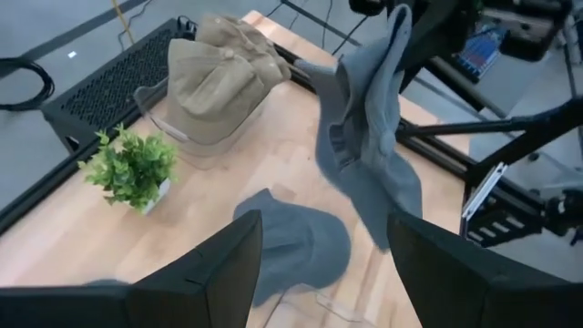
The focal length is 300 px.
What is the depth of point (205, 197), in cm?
54.7
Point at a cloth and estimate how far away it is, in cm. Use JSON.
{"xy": [361, 164], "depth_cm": 24.3}
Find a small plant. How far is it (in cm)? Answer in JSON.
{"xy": [130, 168], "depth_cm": 39.1}
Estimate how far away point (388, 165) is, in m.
0.23
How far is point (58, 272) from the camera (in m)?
0.42
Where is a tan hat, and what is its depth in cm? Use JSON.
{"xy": [215, 85], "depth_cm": 50.5}
